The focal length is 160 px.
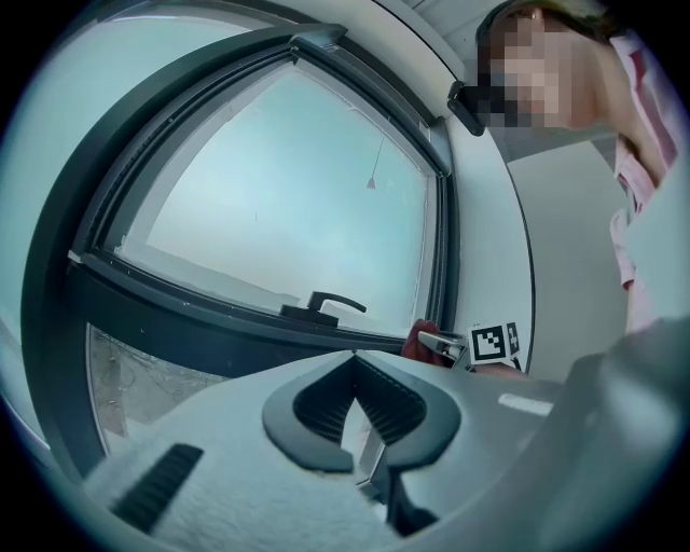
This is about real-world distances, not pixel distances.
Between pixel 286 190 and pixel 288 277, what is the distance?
187 mm

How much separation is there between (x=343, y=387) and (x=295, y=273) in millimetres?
261

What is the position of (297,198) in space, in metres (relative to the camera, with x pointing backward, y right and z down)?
(-0.326, -0.113, -0.164)

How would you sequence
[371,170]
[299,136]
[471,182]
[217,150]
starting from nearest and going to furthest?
[217,150], [299,136], [371,170], [471,182]

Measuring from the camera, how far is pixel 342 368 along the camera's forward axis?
9.0 centimetres

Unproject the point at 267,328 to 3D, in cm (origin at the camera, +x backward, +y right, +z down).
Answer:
(-21.0, -11.4, 7.6)

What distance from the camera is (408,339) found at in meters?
0.355

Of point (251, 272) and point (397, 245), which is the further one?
point (397, 245)

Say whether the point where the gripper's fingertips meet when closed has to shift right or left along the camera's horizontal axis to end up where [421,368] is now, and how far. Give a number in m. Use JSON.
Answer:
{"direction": "right", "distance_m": 0.032}

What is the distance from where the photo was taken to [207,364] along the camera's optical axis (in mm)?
167

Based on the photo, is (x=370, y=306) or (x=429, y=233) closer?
(x=370, y=306)

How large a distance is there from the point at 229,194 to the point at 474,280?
2.449ft

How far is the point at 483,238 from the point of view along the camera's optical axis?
515mm

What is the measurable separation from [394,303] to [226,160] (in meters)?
0.556

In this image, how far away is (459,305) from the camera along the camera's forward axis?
514mm

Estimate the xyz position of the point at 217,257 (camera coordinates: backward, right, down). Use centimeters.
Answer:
(-23.7, -22.8, -3.0)

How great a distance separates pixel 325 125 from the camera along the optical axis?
0.373 meters

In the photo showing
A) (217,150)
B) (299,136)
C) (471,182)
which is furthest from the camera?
(471,182)

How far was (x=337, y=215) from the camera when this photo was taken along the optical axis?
0.384 m

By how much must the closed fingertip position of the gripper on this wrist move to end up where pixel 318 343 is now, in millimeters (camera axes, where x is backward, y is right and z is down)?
(-145, -58, 60)

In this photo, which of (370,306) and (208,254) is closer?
(208,254)

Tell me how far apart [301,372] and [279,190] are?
345 millimetres

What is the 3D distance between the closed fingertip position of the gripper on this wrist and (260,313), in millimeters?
191

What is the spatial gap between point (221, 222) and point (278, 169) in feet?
0.546

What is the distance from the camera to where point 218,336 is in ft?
0.591

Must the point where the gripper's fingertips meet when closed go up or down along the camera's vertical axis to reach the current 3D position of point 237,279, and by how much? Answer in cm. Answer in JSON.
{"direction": "up", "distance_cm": 4.4}

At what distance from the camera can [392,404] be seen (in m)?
0.072
